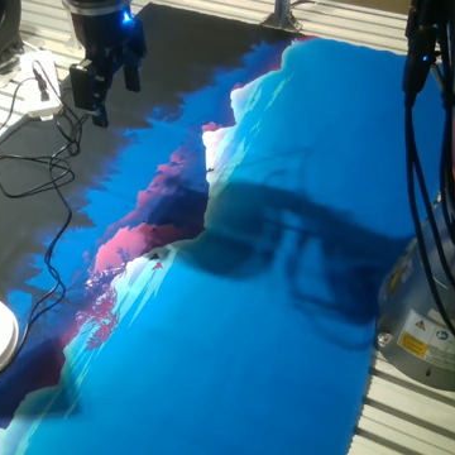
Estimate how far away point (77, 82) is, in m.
0.74
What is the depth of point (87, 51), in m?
0.73
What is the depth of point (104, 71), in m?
0.76
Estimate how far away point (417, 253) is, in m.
0.70
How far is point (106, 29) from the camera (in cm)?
70.6
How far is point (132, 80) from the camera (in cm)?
84.6
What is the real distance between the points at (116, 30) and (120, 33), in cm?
0.7
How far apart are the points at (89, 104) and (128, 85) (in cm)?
12.7
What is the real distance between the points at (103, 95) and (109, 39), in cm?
7.8
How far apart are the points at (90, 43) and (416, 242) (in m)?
0.47
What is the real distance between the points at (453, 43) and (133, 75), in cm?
46.1
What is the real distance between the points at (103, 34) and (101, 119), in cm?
12.2
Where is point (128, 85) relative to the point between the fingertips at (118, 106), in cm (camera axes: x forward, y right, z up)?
2.2, 1.2, 3.6
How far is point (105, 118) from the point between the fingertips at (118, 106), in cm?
4.9
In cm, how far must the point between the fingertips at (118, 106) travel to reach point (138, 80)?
5.0
